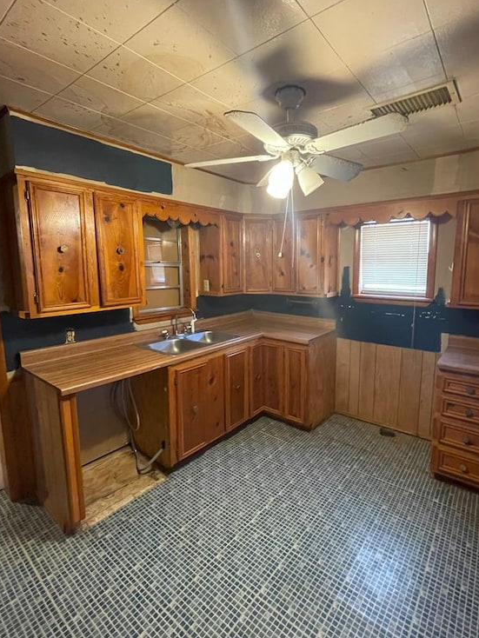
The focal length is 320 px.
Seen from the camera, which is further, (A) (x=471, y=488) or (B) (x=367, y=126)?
(A) (x=471, y=488)

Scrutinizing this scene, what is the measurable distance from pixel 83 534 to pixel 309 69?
9.52ft

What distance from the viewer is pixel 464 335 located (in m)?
2.70

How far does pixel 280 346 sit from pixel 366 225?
1.49m

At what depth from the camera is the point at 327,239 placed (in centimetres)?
323

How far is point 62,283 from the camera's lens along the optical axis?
2174mm

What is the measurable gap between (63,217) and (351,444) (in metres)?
2.97

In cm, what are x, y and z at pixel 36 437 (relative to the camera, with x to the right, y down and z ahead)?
(-139, 81, 232)

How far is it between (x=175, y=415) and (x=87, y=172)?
6.36 ft

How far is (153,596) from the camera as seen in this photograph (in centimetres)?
171

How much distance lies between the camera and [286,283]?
11.5ft

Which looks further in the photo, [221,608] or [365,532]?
[365,532]

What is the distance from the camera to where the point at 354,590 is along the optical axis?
1685 millimetres

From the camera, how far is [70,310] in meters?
2.22

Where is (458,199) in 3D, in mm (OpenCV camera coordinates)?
(1790, -979, 2507)

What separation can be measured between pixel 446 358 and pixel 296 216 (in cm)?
196

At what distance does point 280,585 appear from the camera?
1729mm

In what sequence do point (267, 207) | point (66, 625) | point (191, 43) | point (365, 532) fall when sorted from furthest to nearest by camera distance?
point (267, 207) → point (365, 532) → point (66, 625) → point (191, 43)

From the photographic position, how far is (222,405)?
9.77 feet

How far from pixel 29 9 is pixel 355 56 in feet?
4.24

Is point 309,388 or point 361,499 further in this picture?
point 309,388

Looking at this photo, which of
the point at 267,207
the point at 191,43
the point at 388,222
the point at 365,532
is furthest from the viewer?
the point at 267,207

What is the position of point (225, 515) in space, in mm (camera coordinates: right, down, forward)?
(-86, 1300, 2199)
